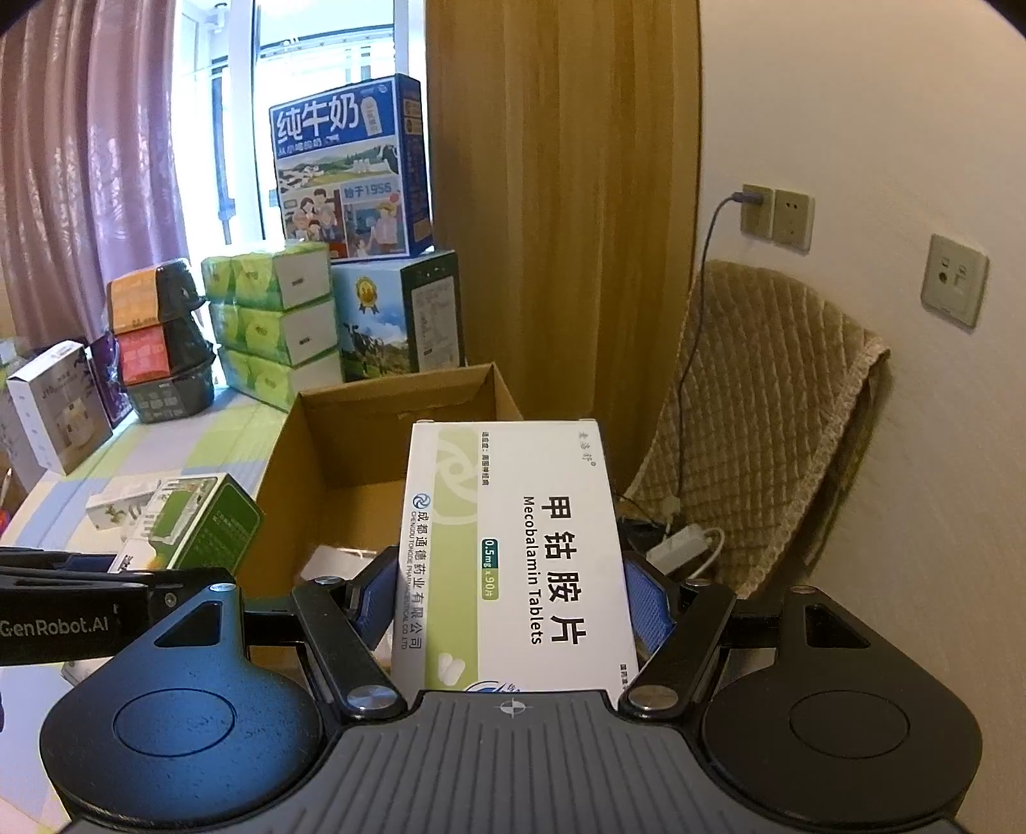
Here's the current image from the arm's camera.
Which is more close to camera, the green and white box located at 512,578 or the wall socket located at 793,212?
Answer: the green and white box
